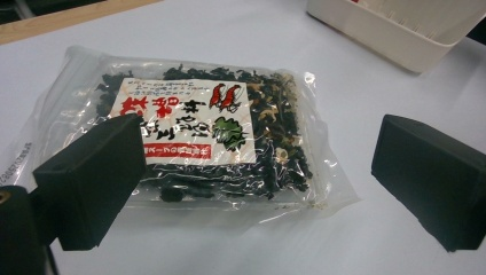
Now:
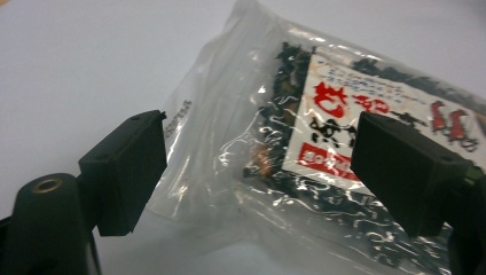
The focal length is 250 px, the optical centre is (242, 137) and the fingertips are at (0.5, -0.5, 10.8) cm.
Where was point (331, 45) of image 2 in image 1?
[144, 65]
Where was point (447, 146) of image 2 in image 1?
[217, 114]
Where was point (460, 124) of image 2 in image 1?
[232, 95]
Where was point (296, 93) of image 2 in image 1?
[107, 112]
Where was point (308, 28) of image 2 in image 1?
[127, 57]
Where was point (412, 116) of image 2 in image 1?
[195, 101]
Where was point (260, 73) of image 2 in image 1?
[83, 105]
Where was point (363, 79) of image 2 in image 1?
[165, 85]
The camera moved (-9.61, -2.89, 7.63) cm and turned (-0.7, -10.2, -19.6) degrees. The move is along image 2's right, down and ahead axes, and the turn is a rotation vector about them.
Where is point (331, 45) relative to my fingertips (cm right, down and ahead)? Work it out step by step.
In image 1: (144, 65)
Lens distortion: small
With the camera's turn undone = (144, 65) rotated by (0.7, 10.2, 19.6) degrees = (220, 45)
Shift in x = 220 - 331 = -111 px
Pixels from centre = 220 - 242 = -22 px
Depth = (focal length · move right - pixels from centre · move ahead) / shift = (250 · (-9.61) - (-22) · 7.63) / (-111) = (-2402.5 - (-167.86)) / (-111) = -2234.64 / (-111) = 20.1 cm
Right of the camera = (x - centre x) · depth / focal length = (331 - 242) · 20.1 / 250 = 7.2 cm
Down from the camera = (y - centre y) · depth / focal length = (45 - 137) · 20.1 / 250 = -7.4 cm
Offset = (right, down, depth) - fingertips = (7.2, -7.4, 20.1) - (0.5, -0.5, 10.8) = (6.7, -6.9, 9.3) cm
If I closed now, would that point be between the fingertips? no
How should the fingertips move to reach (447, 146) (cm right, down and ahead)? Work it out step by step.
In image 1: (217, 114)
Lens distortion: small
With the camera's turn undone = (217, 114) rotated by (0.7, 10.2, 19.6) degrees = (270, 111)
Shift in x = 270 - 447 = -177 px
Pixels from centre = 270 - 242 = 28 px
Depth = (focal length · move right - pixels from centre · move ahead) / shift = (250 · (-9.61) - 28 · 7.63) / (-177) = (-2402.5 - 213.64) / (-177) = -2616.14 / (-177) = 14.8 cm
Right of the camera = (x - centre x) · depth / focal length = (447 - 242) · 14.8 / 250 = 12.1 cm
Down from the camera = (y - centre y) · depth / focal length = (146 - 137) · 14.8 / 250 = 0.5 cm
Offset = (right, down, depth) - fingertips = (12.1, 0.5, 14.8) - (0.5, -0.5, 10.8) = (11.6, 1.0, 4.0) cm
If I closed now, would that point be between the fingertips? no
